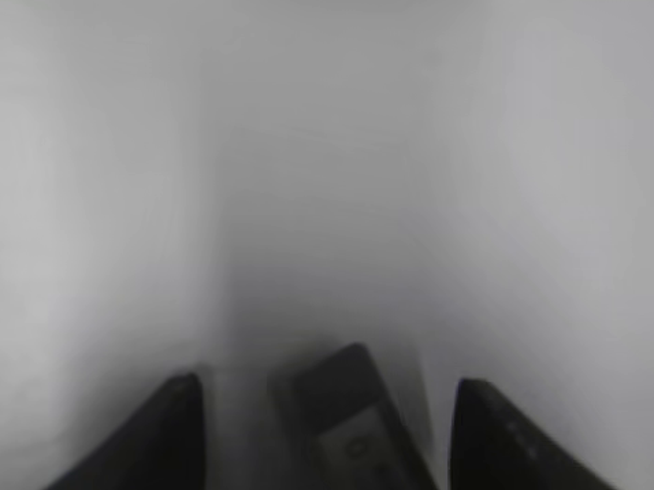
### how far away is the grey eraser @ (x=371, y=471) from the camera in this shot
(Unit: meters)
It's 0.119 m away.

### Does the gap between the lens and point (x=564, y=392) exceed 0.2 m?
No

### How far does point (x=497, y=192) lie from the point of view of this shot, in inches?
It's about 5.2 in away.

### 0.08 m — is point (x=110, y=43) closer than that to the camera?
No

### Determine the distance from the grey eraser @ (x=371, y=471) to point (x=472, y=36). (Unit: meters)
It comes to 0.083 m.

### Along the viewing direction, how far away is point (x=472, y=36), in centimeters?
Around 13.1 cm.

